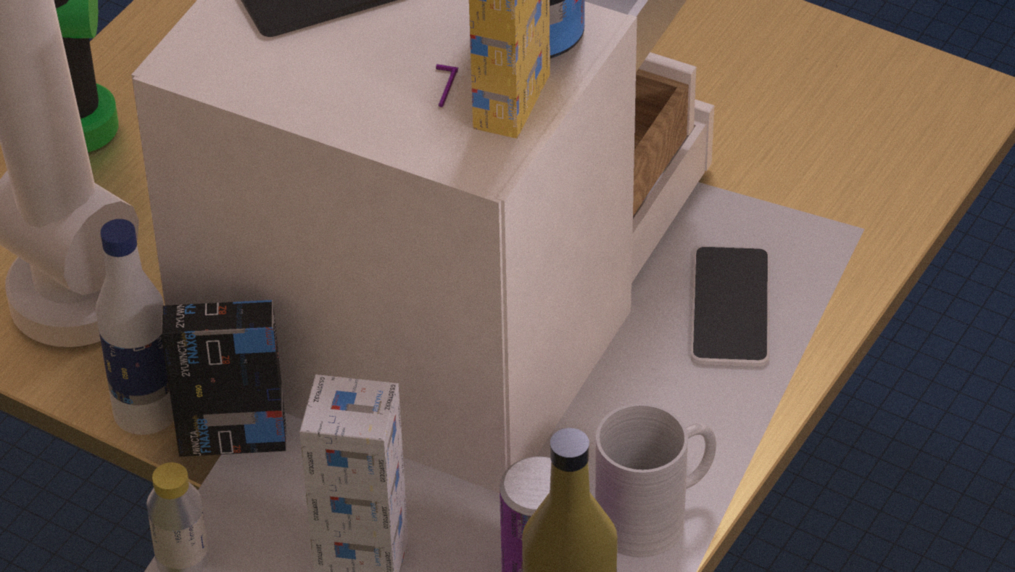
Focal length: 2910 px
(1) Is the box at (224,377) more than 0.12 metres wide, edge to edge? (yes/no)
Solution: no
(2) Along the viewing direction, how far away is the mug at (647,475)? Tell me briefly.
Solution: Roughly 2.46 metres.
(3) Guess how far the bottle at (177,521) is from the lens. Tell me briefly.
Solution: Roughly 2.48 metres.
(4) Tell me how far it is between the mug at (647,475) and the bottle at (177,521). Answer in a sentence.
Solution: It comes to 0.40 metres.
